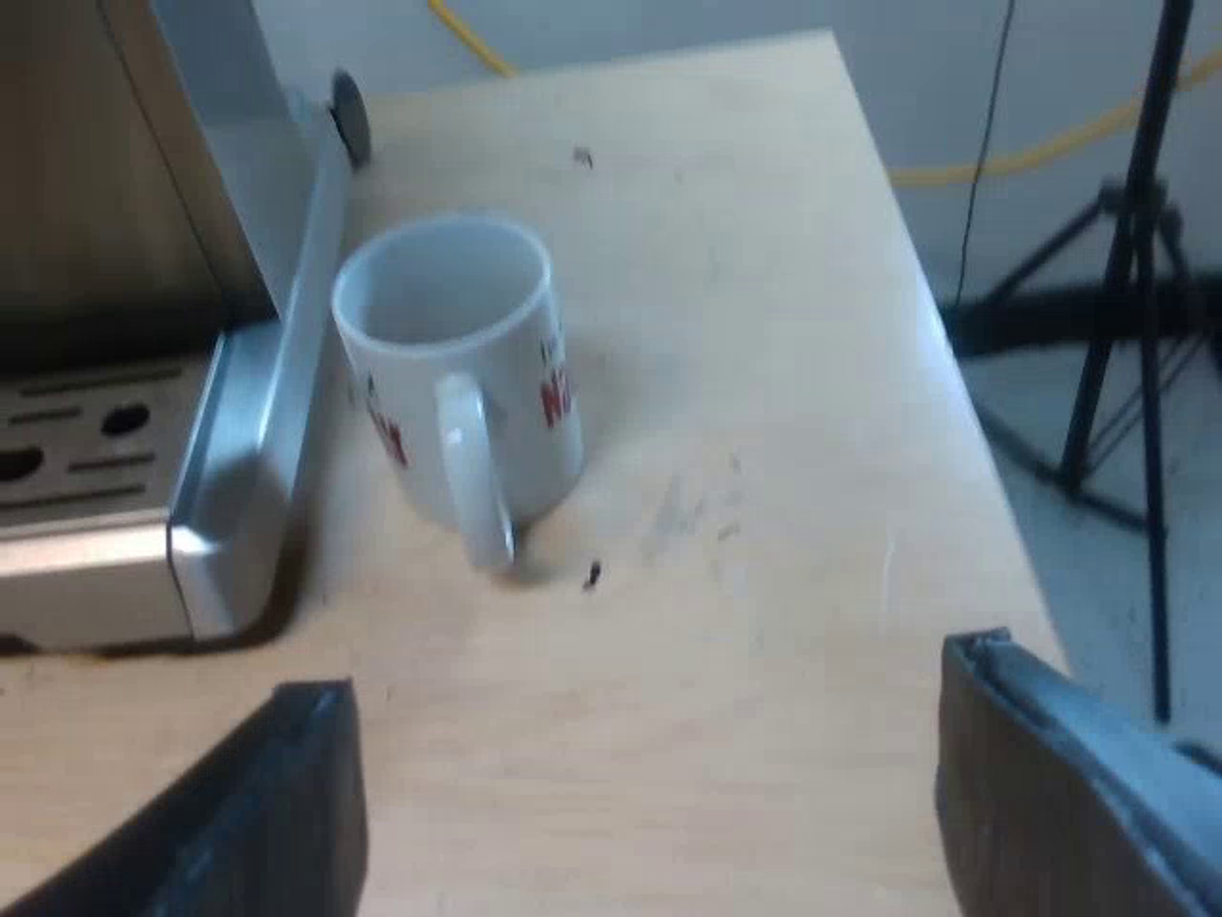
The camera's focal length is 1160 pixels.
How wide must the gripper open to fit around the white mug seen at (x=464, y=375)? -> 3.0 inches
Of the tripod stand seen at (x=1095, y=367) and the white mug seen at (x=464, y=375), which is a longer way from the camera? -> The tripod stand
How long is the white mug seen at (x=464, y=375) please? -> 5.5 inches
